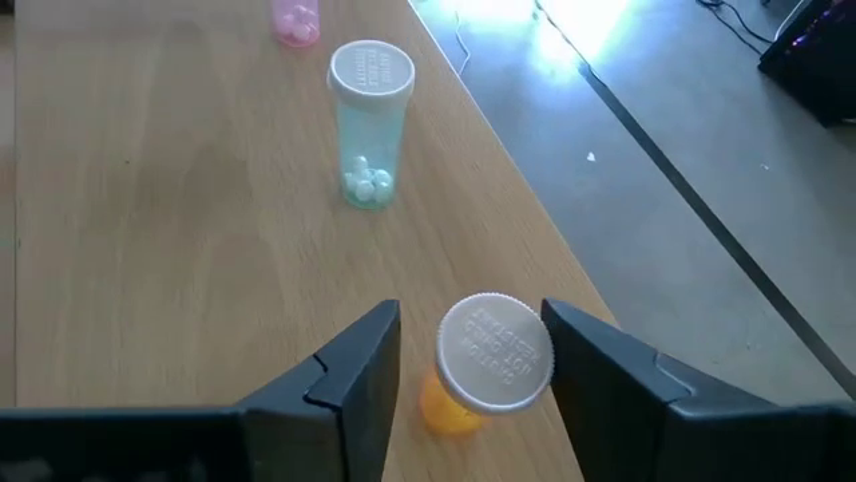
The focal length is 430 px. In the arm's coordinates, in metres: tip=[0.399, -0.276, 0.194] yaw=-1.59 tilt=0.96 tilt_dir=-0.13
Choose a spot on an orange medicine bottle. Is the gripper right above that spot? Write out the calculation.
Orange medicine bottle: pixel (488, 362)
Spot straight below the gripper: (478, 314)
Error right in the picture ≈ -0.001 m
Error up in the picture ≈ -0.016 m
Picture right, in the arm's axes = (cos(yaw), sin(yaw)) = (cos(-1.59), sin(-1.59)) = (-0.019, -1.000)
Picture up, in the arm's axes = (-sin(yaw), cos(yaw)) = (1.000, -0.019)
Move = error right * picture right + error up * picture up = -0.001 * (-0.019, -1.000) + (-0.016) * (1.000, -0.019) = (-0.016, 0.001) m
New position = tip + move = (0.399, -0.276) + (-0.016, 0.001) = (0.383, -0.275) m
Distance to move = sqrt((-0.016)^2 + 0.001^2) = 0.016 m
Lined up (within 0.02 m)? 0.016 < 0.02, so yes
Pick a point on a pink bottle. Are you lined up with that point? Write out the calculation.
Pink bottle: pixel (296, 20)
Spot straight below the gripper: (478, 314)
Error right in the picture ≈ -0.080 m
Error up in the picture ≈ 0.171 m
Picture right, in the arm's axes = (cos(yaw), sin(yaw)) = (cos(-1.59), sin(-1.59)) = (-0.019, -1.000)
Picture up, in the arm's axes = (-sin(yaw), cos(yaw)) = (1.000, -0.019)
Move = error right * picture right + error up * picture up = -0.080 * (-0.019, -1.000) + 0.171 * (1.000, -0.019) = (0.173, 0.077) m
New position = tip + move = (0.399, -0.276) + (0.173, 0.077) = (0.572, -0.199) m
Distance to move = sqrt(0.173^2 + 0.077^2) = 0.189 m
Lined up (within 0.02 m)? 0.189 >= 0.02, so no
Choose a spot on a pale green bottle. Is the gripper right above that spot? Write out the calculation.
Pale green bottle: pixel (368, 123)
Spot straight below the gripper: (478, 314)
Error right in the picture ≈ -0.033 m
Error up in the picture ≈ 0.061 m
Picture right, in the arm's axes = (cos(yaw), sin(yaw)) = (cos(-1.59), sin(-1.59)) = (-0.019, -1.000)
Picture up, in the arm's axes = (-sin(yaw), cos(yaw)) = (1.000, -0.019)
Move = error right * picture right + error up * picture up = -0.033 * (-0.019, -1.000) + 0.061 * (1.000, -0.019) = (0.062, 0.032) m
New position = tip + move = (0.399, -0.276) + (0.062, 0.032) = (0.461, -0.244) m
Distance to move = sqrt(0.062^2 + 0.032^2) = 0.070 m
Lined up (within 0.02 m)? 0.070 >= 0.02, so no
